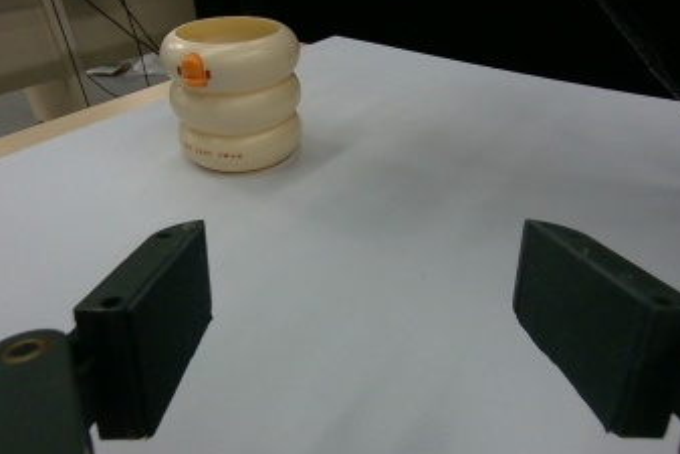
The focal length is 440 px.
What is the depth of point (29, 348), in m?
0.063
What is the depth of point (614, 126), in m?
0.419
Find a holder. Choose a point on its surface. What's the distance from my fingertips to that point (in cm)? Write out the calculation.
Where the fingertips would meet: pixel (366, 245), depth: about 11.4 cm
Holder: pixel (235, 95), depth: about 30.8 cm
Ahead = object depth - fingertip depth = 30.8 - 11.4 = 19.4 cm
Right of the fingertips: about -7.6 cm
Down from the fingertips: about -9.2 cm
Distance = sqrt(ahead^2 + right^2 + down^2) = sqrt(19.4^2 + (-7.6)^2 + (-9.2)^2) = 22.8 cm
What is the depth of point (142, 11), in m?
1.479
